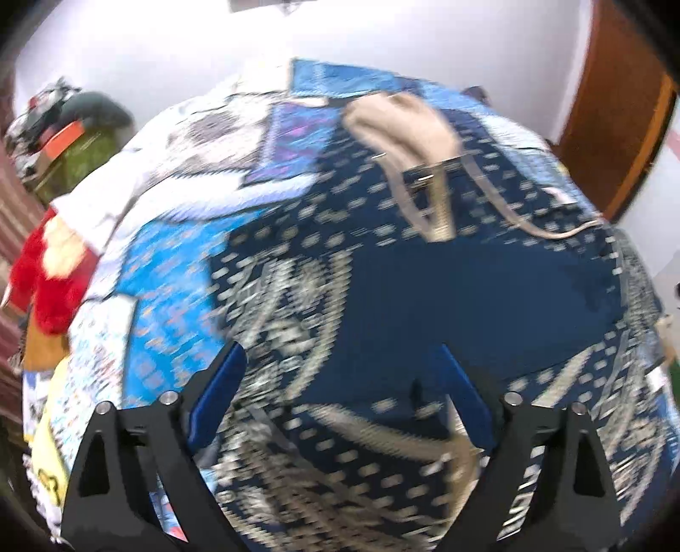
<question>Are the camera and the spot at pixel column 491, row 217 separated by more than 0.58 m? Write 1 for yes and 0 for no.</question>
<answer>0</answer>
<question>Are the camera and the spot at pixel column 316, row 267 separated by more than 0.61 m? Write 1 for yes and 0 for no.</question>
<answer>0</answer>
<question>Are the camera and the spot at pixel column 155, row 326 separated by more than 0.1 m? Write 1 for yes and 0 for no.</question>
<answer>1</answer>
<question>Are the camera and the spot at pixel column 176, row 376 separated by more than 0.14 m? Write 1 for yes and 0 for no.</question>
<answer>1</answer>
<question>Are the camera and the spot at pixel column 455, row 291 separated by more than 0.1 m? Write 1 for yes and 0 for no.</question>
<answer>1</answer>
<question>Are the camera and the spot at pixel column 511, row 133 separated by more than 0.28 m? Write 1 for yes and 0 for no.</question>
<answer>1</answer>
